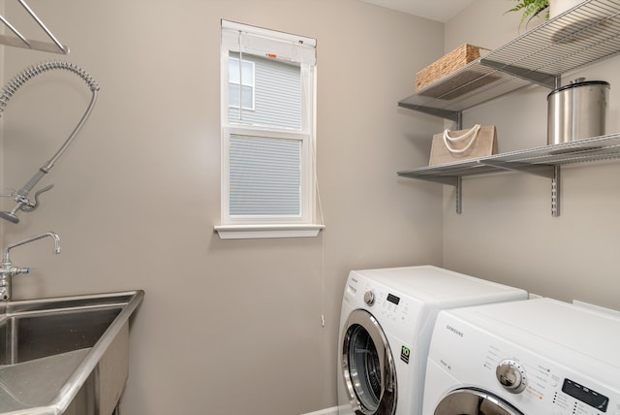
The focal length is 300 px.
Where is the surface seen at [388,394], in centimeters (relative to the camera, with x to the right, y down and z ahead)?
(34, 79, 126)

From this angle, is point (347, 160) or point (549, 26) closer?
point (549, 26)

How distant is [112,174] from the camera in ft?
4.71

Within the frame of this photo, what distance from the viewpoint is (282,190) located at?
1.81 metres

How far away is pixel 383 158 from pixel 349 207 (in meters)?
0.42

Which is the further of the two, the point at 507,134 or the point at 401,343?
the point at 507,134

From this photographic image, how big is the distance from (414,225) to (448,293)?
0.80m

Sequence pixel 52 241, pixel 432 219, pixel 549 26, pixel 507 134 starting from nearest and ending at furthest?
pixel 549 26
pixel 52 241
pixel 507 134
pixel 432 219

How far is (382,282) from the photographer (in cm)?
149

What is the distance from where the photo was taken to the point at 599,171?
4.18ft

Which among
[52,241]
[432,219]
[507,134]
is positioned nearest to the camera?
[52,241]

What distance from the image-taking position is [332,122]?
184 cm

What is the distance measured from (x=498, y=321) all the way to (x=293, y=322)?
1.11 metres

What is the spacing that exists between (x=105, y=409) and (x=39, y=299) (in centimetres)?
66

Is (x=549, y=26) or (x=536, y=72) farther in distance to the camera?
(x=536, y=72)

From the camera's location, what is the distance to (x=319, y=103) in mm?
1802

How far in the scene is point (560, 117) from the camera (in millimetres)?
1162

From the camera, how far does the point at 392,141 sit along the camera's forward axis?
2004 mm

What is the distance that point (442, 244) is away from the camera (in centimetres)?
214

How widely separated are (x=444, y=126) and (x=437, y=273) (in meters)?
1.07

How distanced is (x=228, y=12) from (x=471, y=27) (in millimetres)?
1504

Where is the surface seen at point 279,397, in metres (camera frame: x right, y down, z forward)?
(-0.18, 1.11, 1.73)

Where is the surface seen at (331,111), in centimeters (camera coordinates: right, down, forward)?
(14, -59, 183)
